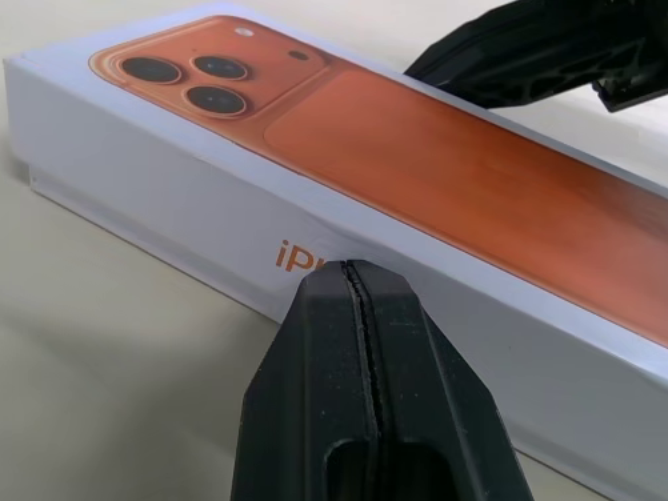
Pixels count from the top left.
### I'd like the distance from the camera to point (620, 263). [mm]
115mm.

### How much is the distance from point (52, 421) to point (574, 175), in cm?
13.6cm.

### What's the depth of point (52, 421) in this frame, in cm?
9.2cm.

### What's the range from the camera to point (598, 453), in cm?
10.6cm.

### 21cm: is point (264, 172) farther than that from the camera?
No.

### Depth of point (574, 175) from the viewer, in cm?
14.6cm.

